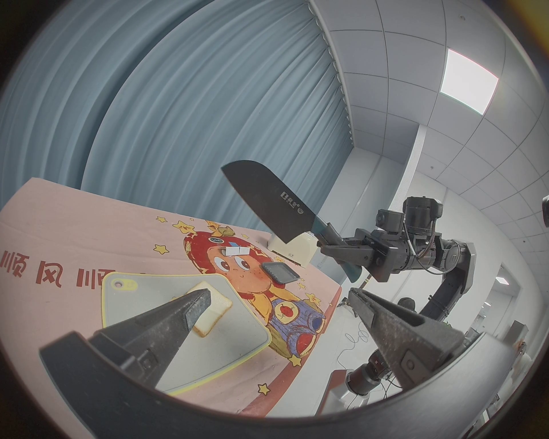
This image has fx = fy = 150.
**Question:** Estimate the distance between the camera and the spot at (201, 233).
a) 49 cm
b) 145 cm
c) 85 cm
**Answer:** a)

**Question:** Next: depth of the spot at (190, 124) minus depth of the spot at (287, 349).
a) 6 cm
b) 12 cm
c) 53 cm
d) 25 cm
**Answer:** c)

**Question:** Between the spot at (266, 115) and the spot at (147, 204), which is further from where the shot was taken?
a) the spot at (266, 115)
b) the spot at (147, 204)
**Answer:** a)

